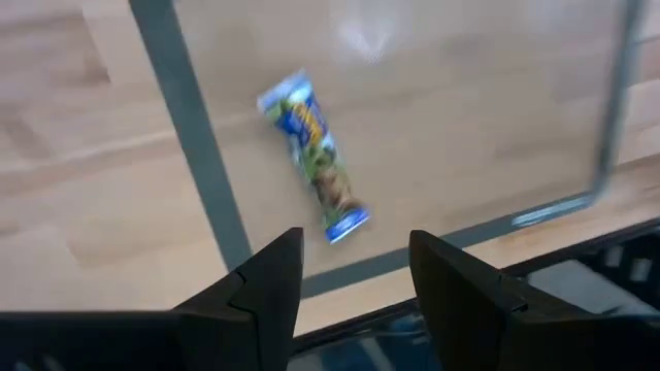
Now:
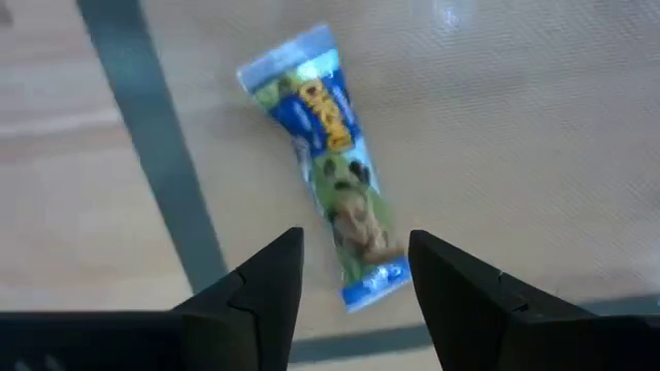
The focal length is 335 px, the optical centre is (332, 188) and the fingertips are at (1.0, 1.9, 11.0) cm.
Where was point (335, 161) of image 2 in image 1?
[315, 147]
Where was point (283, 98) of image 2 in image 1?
[283, 113]
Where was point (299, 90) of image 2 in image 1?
[293, 107]
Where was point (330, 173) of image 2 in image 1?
[312, 155]
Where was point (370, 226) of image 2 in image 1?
[339, 185]
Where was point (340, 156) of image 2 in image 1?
[318, 143]
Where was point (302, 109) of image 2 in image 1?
[296, 118]
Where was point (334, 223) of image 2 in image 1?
[317, 186]
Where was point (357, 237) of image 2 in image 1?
[331, 193]
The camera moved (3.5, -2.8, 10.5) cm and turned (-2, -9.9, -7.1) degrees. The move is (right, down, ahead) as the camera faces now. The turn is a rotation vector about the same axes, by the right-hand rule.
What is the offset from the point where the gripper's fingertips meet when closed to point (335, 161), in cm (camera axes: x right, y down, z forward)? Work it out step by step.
Same point in image 1: (315, 147)
Lens distortion: small
With the camera's turn undone = (315, 147) rotated by (2, 9.9, 7.1) degrees = (379, 137)
Disparity in x = 379 − 335 = 44 px
Pixels from centre = 379 − 332 = 47 px
Depth = (focal length × move right − pixels from centre × move ahead) ÷ disparity = (335 × 3.5 − 47 × 10.5) ÷ 44 = (1172.5 − 493.5) ÷ 44 = 679 ÷ 44 = 15.4 cm
Right of the camera = (x − centre x) × depth ÷ focal length = (335 − 332) × 15.4 ÷ 335 = 0.1 cm
Down from the camera = (y − centre y) × depth ÷ focal length = (161 − 188) × 15.4 ÷ 335 = -1.2 cm
Offset = (right, down, depth) − fingertips = (0.1, -1.2, 15.4) − (1.0, 1.9, 11.0) = (-0.9, -3.1, 4.4) cm
Between the fingers? no
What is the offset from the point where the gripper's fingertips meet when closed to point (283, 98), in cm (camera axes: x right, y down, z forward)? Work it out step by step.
Same point in image 1: (283, 113)
Lens distortion: small
With the camera's turn undone = (283, 113) rotated by (2, 9.9, 7.1) degrees = (351, 99)
Disparity in x = 351 − 283 = 68 px
Pixels from centre = 351 − 332 = 19 px
Depth = (focal length × move right − pixels from centre × move ahead) ÷ disparity = (335 × 3.5 − 19 × 10.5) ÷ 68 = (1172.5 − 199.5) ÷ 68 = 973 ÷ 68 = 14.3 cm
Right of the camera = (x − centre x) × depth ÷ focal length = (283 − 332) × 14.3 ÷ 335 = -2.1 cm
Down from the camera = (y − centre y) × depth ÷ focal length = (98 − 188) × 14.3 ÷ 335 = -3.8 cm
Offset = (right, down, depth) − fingertips = (-2.1, -3.8, 14.3) − (1.0, 1.9, 11.0) = (-3.1, -5.7, 3.3) cm
Between the fingers? no
